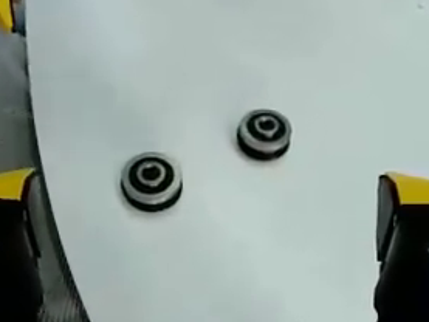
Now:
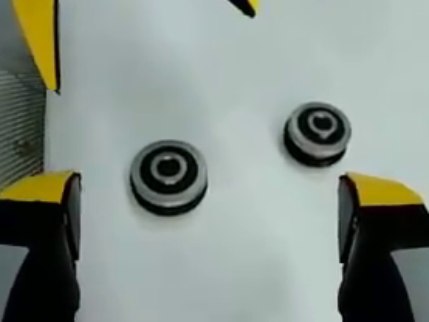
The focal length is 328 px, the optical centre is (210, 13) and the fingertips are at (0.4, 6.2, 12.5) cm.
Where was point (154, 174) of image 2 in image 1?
[140, 179]
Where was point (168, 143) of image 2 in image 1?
[147, 154]
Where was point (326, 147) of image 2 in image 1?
[272, 144]
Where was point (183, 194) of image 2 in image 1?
[165, 192]
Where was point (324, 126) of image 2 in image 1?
[268, 127]
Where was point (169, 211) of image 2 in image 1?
[156, 207]
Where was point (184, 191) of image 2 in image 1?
[165, 190]
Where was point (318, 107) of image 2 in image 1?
[262, 113]
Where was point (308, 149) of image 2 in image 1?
[258, 146]
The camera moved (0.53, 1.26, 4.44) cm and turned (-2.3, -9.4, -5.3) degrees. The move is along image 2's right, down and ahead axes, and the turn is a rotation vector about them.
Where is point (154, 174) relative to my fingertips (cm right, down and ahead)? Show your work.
In image 1: (140, 179)
Lens distortion: too large to triangulate
Depth by eye ≈ 15.8 cm
Right of the camera ≈ -3.0 cm
Down from the camera ≈ 8.5 cm
Offset = (right, down, depth) - fingertips = (-3.0, 8.5, 15.8) - (0.4, 6.2, 12.5) = (-3.4, 2.3, 3.3) cm
Between the fingers? no
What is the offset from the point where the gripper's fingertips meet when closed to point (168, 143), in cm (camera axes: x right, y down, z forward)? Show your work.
In image 1: (147, 154)
Lens distortion: too large to triangulate
Depth by eye ≈ 17.8 cm
Right of the camera ≈ -2.5 cm
Down from the camera ≈ 7.5 cm
Offset = (right, down, depth) - fingertips = (-2.5, 7.5, 17.8) - (0.4, 6.2, 12.5) = (-2.9, 1.3, 5.3) cm
Between the fingers? no
